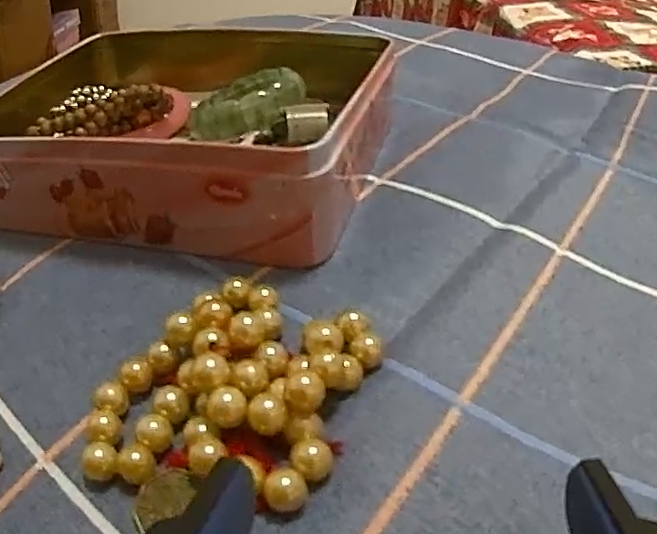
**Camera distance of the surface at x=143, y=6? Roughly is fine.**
~203cm.

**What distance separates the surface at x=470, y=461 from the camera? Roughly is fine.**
~14cm.

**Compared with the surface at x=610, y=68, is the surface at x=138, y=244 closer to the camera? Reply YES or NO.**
YES.

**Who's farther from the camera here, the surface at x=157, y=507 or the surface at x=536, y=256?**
The surface at x=536, y=256.

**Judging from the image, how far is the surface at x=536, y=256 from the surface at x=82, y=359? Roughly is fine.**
~17cm.

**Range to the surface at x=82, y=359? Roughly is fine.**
~18cm.

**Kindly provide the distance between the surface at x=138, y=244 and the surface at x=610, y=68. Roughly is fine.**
~34cm.

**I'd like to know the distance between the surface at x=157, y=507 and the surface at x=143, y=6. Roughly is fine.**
~233cm.

